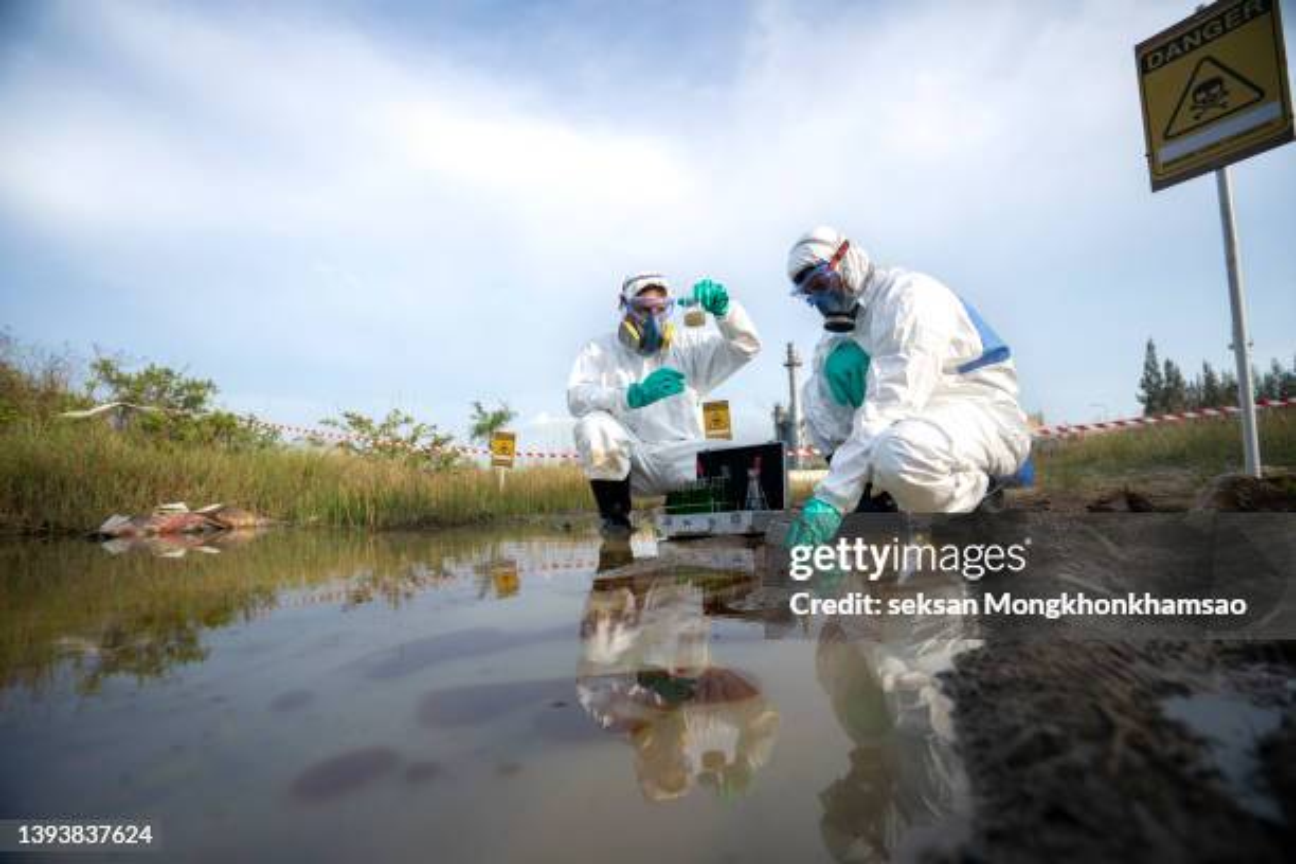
Input: How far away from the viewer does the surface at column 964, row 342 sit? Answer in feet. Reply in plain English.
Output: In camera coordinates, the surface at column 964, row 342 has a depth of 8.7 feet.
Input: Estimate the camera's range to the person in white hazmat suit at column 903, row 392. Answer in feet. Reply in plain English.
Output: The distance between the lens and the person in white hazmat suit at column 903, row 392 is 8.0 feet.
Input: camera to the surface at column 1182, row 49 longer than camera to the surface at column 907, row 339?
Output: yes
Input: Tell me the distance from the camera to the surface at column 886, row 441. Answer in feet. Reply in plain English.
Output: The photo places the surface at column 886, row 441 at a depth of 7.8 feet.
